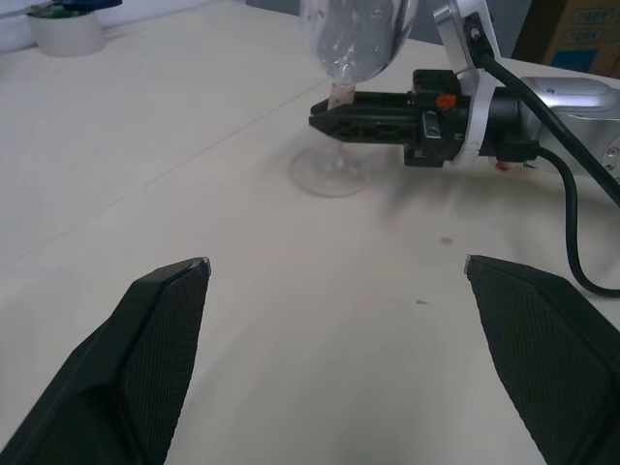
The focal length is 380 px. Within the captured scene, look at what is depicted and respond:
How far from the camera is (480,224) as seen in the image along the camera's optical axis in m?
0.284

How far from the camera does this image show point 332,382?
0.191 meters

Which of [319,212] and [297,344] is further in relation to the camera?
[319,212]

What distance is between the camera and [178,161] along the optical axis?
0.339 m

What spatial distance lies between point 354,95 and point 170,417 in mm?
252

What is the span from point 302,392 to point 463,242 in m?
0.157

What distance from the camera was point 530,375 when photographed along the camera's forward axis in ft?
0.247

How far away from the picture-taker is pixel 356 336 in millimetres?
211

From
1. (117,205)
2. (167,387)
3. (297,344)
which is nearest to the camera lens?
(167,387)

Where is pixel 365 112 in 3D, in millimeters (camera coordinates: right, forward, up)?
(39, 273, 87)

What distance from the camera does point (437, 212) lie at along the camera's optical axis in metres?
0.293

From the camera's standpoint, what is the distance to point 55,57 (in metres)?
0.526

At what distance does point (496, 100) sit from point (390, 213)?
0.340ft

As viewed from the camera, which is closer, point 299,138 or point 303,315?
point 303,315

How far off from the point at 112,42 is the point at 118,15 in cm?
8.5

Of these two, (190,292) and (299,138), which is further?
(299,138)

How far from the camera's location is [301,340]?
209mm

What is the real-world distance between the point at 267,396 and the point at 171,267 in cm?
11.5

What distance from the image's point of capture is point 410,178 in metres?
0.327

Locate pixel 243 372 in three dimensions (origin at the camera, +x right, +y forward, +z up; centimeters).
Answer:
(-3.4, 19.2, -7.0)

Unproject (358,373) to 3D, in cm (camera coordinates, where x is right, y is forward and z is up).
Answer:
(2.5, 19.5, -7.1)

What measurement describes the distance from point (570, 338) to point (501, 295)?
0.022m

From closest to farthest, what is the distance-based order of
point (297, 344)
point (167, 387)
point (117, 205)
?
point (167, 387) < point (297, 344) < point (117, 205)
